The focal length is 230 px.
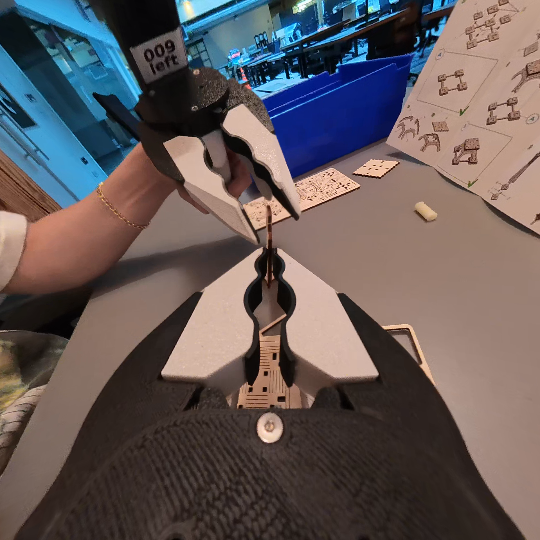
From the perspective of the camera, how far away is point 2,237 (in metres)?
0.262

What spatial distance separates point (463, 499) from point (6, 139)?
185.58 inches

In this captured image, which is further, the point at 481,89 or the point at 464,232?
the point at 481,89

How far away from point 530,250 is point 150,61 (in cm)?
32.8

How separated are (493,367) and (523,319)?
0.142ft

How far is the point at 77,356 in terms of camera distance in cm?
25.3

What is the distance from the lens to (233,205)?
0.146 metres

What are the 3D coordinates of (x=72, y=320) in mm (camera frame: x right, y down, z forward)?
(-352, 91, 405)

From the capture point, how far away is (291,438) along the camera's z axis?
0.048 metres

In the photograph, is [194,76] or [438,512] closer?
[438,512]

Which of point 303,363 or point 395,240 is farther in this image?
point 395,240

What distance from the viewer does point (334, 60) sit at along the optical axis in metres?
3.040

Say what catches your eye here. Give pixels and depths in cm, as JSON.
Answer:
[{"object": "grey table", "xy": [409, 277], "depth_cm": 19.6}]

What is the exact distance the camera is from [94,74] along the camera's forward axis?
4.535 m

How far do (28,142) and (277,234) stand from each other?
4690 mm

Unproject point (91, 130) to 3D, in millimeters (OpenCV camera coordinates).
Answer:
(-3413, -2664, 4340)

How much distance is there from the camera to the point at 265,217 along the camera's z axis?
1.105 ft

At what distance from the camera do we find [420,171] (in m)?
0.304
